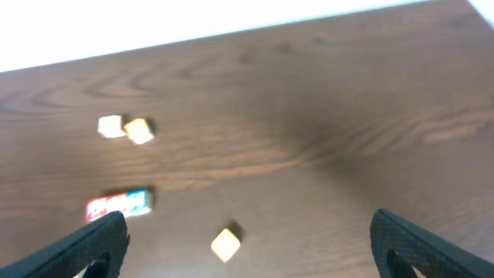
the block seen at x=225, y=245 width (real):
0.036 metres.
